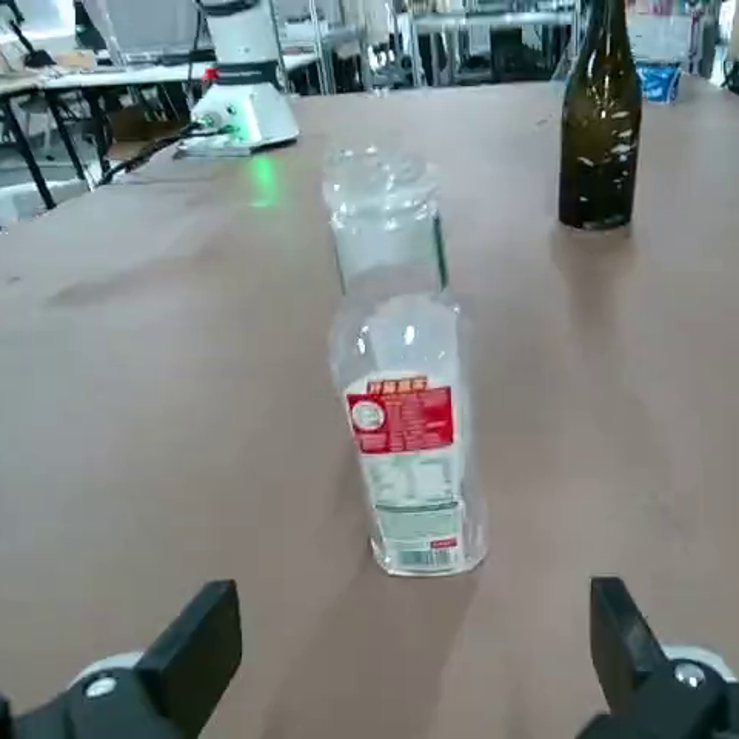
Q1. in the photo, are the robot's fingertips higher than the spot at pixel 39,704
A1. Yes.

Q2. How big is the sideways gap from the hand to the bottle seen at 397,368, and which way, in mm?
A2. Left by 12mm.

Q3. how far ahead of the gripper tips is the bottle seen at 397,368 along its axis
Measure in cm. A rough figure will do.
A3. 7cm.

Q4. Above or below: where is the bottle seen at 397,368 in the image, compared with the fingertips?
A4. Above.

